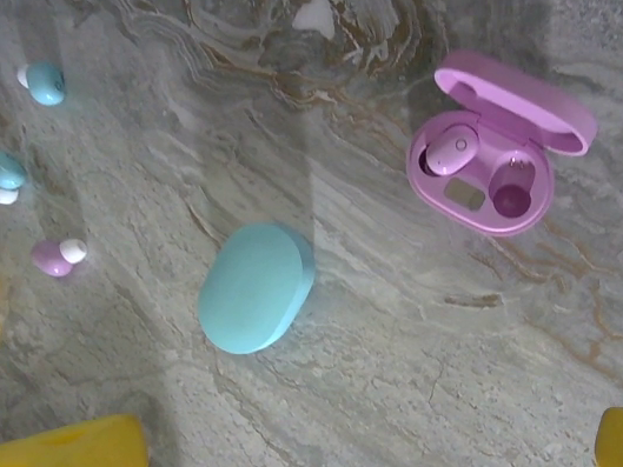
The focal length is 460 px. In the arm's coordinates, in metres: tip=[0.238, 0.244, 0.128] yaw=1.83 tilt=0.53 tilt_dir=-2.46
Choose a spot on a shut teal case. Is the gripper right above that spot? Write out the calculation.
Shut teal case: pixel (257, 287)
Where the gripper would land: (431, 348)
Gap right in the image ~ -0.069 m
Gap up in the image ~ 0.029 m
Image right, in the arm's axes = (cos(yaw), sin(yaw)) = (cos(1.83), sin(1.83)) = (-0.256, 0.967)
Image up, in the arm's axes = (-sin(yaw), cos(yaw)) = (-0.967, -0.256)
Move = gap right * image right + gap up * image up = -0.069 * (-0.256, 0.967) + 0.029 * (-0.967, -0.256) = (-0.010, -0.074) m
Goal = tip + move = (0.238, 0.244) + (-0.010, -0.074) = (0.228, 0.170) m
Length of the move = sqrt((-0.010)**2 + (-0.074)**2) = 0.075 m
Lined up (within 0.02 m)? 0.075 >= 0.02, so no
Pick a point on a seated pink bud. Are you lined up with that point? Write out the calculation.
Seated pink bud: pixel (448, 154)
Where the gripper would land: (431, 348)
Gap right in the image ~ 0.011 m
Gap up in the image ~ 0.078 m
Image right, in the arm's axes = (cos(yaw), sin(yaw)) = (cos(1.83), sin(1.83)) = (-0.256, 0.967)
Image up, in the arm's axes = (-sin(yaw), cos(yaw)) = (-0.967, -0.256)
Move = gap right * image right + gap up * image up = 0.011 * (-0.256, 0.967) + 0.078 * (-0.967, -0.256) = (-0.078, -0.009) m
Goal = tip + move = (0.238, 0.244) + (-0.078, -0.009) = (0.160, 0.235) m
Length of the move = sqrt((-0.078)**2 + (-0.009)**2) = 0.079 m
Lined up (within 0.02 m)? 0.079 >= 0.02, so no
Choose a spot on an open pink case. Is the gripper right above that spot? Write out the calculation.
Open pink case: pixel (518, 95)
Where the gripper would land: (431, 348)
Gap right in the image ~ 0.035 m
Gap up in the image ~ 0.087 m
Image right, in the arm's axes = (cos(yaw), sin(yaw)) = (cos(1.83), sin(1.83)) = (-0.256, 0.967)
Image up, in the arm's axes = (-sin(yaw), cos(yaw)) = (-0.967, -0.256)
Move = gap right * image right + gap up * image up = 0.035 * (-0.256, 0.967) + 0.087 * (-0.967, -0.256) = (-0.093, 0.012) m
Goal = tip + move = (0.238, 0.244) + (-0.093, 0.012) = (0.145, 0.256) m
Length of the move = sqrt((-0.093)**2 + 0.012**2) = 0.094 m
Lined up (within 0.02 m)? 0.094 >= 0.02, so no
